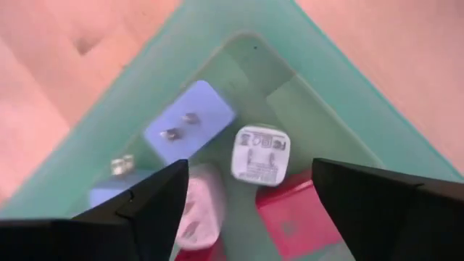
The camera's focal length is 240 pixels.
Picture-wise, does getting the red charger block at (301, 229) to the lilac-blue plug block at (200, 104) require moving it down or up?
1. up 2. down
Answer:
1.
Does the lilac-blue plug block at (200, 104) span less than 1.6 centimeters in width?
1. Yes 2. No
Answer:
2.
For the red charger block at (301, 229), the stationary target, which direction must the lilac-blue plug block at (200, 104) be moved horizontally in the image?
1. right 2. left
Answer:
1.
